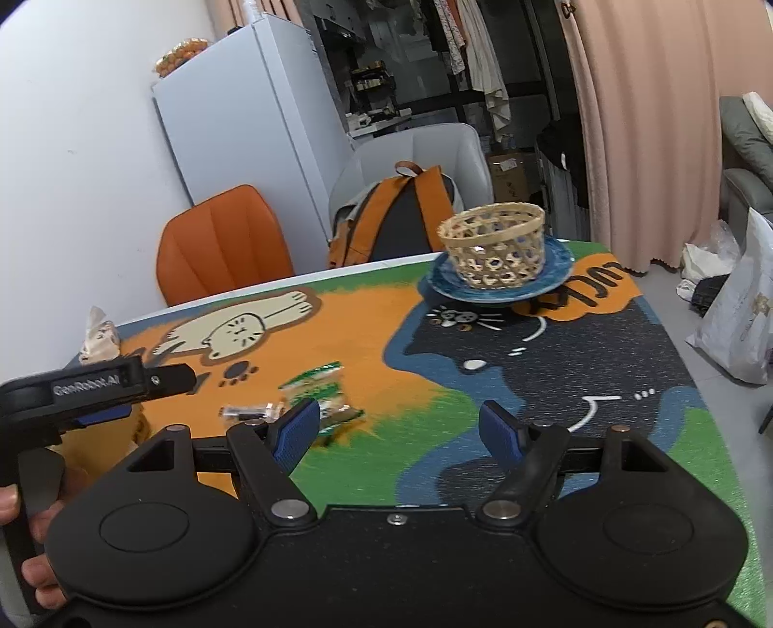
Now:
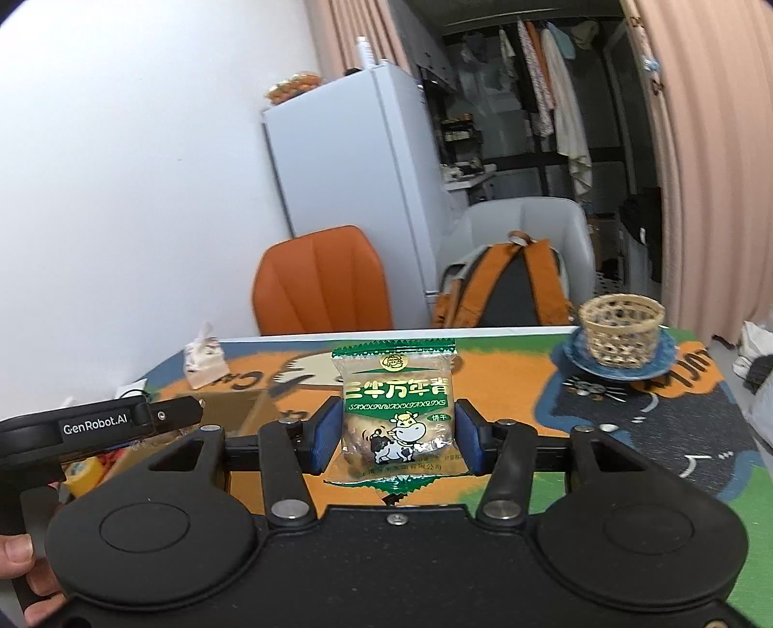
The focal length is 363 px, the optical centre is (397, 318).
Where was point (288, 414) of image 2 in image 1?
hidden
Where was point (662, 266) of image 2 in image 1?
[588, 192]
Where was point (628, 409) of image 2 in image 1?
[504, 339]
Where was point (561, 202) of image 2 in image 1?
[455, 127]
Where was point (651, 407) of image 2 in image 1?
[536, 334]
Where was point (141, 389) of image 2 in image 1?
hidden
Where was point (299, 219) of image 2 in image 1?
[195, 188]
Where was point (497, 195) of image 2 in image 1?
hidden
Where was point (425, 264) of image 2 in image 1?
[323, 213]
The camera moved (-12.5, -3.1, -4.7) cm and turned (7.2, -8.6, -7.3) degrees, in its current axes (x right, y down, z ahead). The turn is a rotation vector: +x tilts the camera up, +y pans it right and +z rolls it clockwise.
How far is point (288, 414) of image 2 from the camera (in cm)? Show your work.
Match in image 1: hidden, so can't triangulate
Depth by eye: about 49.5 cm
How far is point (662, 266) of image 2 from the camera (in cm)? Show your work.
Match in image 1: (588, 192)
Lens distortion: too large to triangulate
Depth by eye: about 132.7 cm
